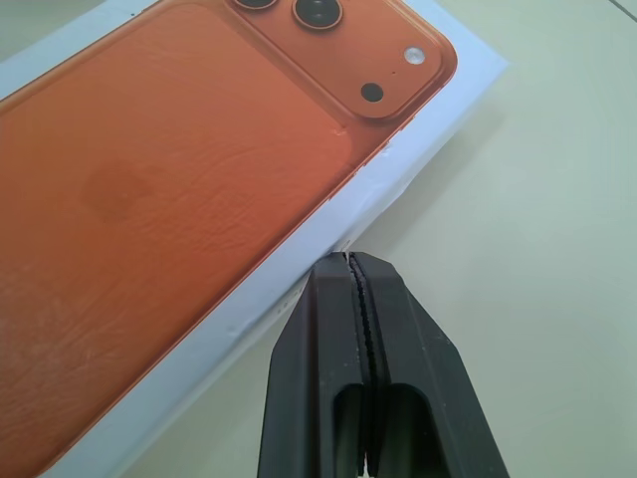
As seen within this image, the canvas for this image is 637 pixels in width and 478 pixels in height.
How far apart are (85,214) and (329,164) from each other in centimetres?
5.9

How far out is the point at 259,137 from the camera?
0.331 ft

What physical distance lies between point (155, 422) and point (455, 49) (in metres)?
0.125

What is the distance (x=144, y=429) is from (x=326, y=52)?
104 millimetres

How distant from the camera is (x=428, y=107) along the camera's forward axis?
0.358 ft

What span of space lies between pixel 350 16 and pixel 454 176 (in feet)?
0.240

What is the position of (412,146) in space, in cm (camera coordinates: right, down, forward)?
(2.7, -2.5, 10.5)

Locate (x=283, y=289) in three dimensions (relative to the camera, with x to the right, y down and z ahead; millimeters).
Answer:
(-7, 11, 88)

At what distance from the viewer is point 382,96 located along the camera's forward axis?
108 millimetres

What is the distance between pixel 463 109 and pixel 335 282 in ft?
0.226

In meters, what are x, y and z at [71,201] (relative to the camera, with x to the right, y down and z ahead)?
(-0.056, -0.009, 0.091)

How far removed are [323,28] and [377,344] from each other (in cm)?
9.3

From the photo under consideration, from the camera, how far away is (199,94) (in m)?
0.103

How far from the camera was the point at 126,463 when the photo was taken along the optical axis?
0.076 meters

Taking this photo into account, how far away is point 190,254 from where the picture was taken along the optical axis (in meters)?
0.090

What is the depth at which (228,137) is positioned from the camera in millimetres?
100

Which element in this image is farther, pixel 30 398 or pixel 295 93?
pixel 295 93

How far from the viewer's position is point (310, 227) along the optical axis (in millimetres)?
95

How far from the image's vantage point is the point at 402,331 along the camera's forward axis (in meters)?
0.065

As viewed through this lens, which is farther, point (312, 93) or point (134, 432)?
point (312, 93)

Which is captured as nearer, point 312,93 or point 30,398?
point 30,398
